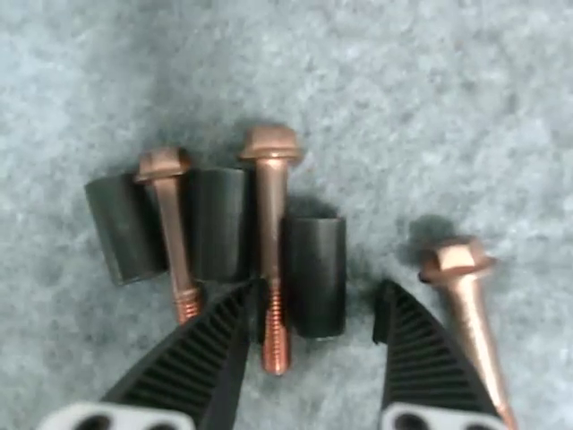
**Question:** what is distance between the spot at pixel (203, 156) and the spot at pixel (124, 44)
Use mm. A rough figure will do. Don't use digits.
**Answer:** Fifty millimetres

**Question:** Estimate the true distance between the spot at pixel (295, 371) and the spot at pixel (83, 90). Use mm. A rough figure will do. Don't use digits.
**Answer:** One hundred twenty-two millimetres

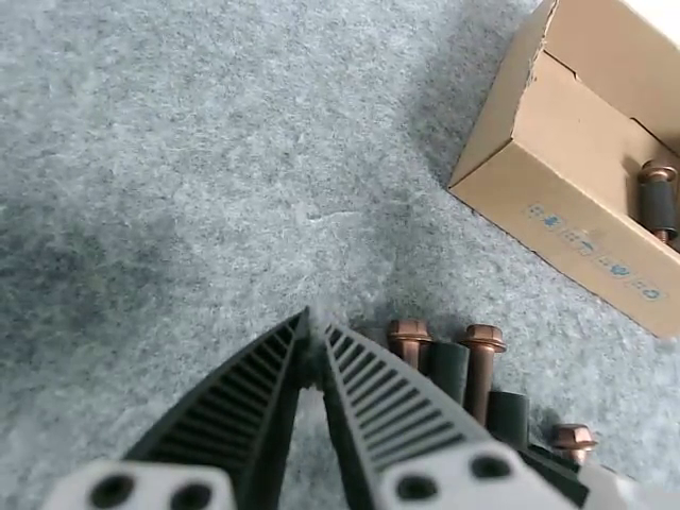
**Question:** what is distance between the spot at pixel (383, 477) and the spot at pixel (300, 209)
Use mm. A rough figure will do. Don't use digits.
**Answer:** One hundred fifty-two millimetres

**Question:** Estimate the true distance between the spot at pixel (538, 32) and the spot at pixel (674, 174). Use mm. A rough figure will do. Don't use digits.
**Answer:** One hundred twenty-nine millimetres

